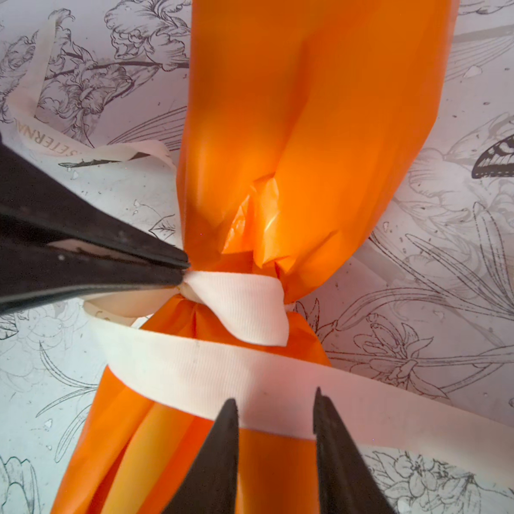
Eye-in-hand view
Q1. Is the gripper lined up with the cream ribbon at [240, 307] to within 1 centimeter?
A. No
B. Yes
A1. A

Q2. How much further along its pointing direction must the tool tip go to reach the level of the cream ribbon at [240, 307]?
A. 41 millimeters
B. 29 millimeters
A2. B

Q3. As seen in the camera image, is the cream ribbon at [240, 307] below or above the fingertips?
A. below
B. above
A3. B

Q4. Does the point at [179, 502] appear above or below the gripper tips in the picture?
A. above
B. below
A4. B

